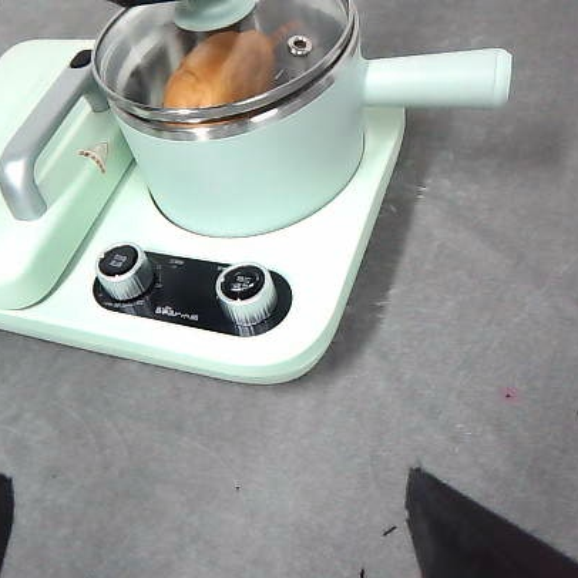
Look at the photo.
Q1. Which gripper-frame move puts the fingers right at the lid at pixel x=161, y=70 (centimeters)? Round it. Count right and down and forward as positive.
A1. [-3, -8, 33]

